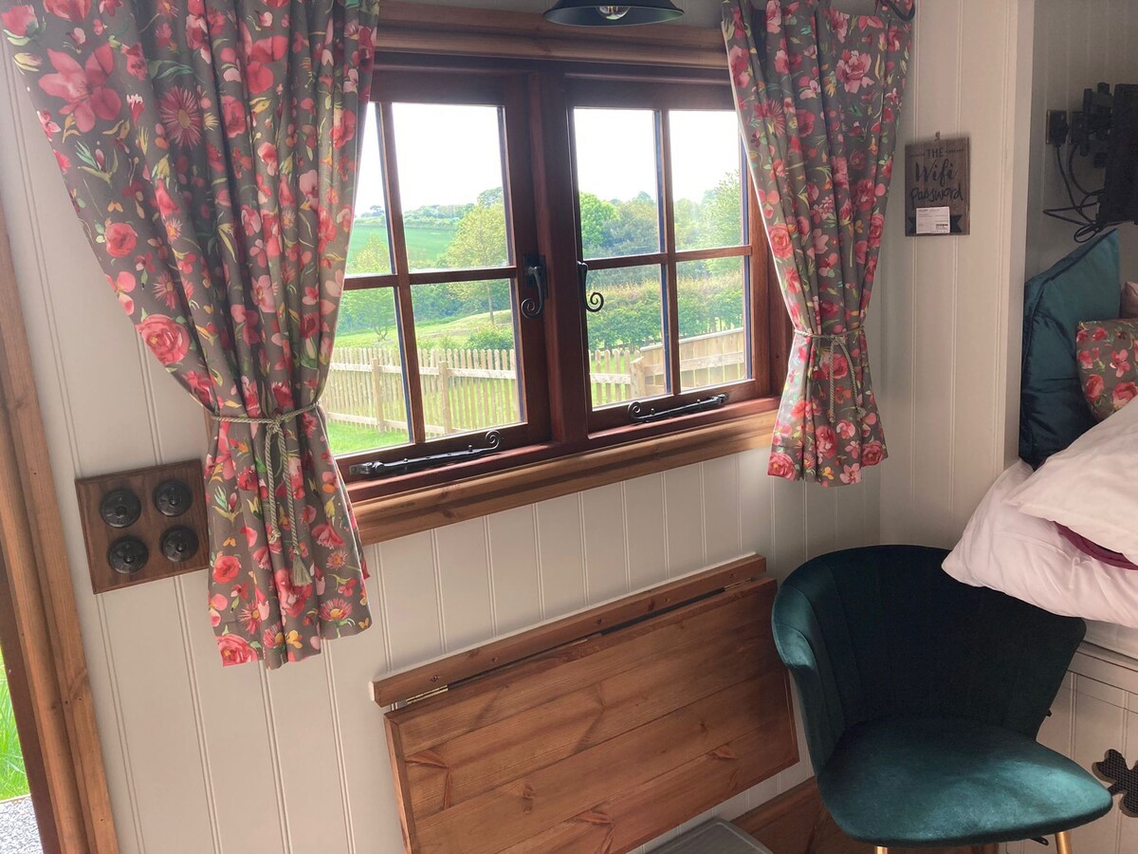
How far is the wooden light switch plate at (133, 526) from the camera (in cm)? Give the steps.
Edges: (83, 536), (206, 515)
Real size: about 19.8 cm
Apparent size = sqrt((206 - 83)^2 + (536 - 515)^2) = 125 px
Focal length: about 880 px
Distance = focal length * real size / apparent size = 880 * 19.8 / 125 = 139.4 cm
